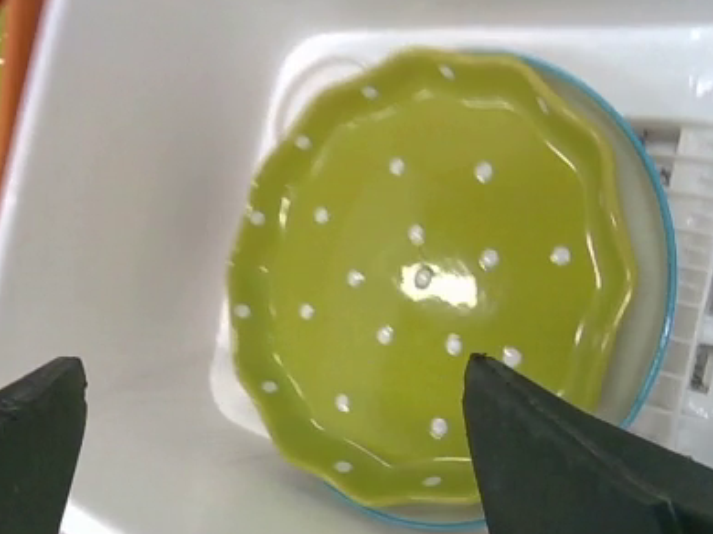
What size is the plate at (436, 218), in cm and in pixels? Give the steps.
Actual span: about 19.0 cm
Edges: (423, 49), (442, 501)
Apparent span = sqrt((442 - 423)^2 + (501 - 49)^2) = 452 px
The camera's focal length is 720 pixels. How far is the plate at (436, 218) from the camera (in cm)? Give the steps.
Depth = focal length * actual span / apparent span = 720 * 19.0 / 452 = 30.3 cm
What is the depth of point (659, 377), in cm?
28.7
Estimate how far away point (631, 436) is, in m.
0.099
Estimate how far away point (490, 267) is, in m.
0.292
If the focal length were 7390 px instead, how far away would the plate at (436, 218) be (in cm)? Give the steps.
Depth = focal length * actual span / apparent span = 7390 * 19.0 / 452 = 310.6 cm
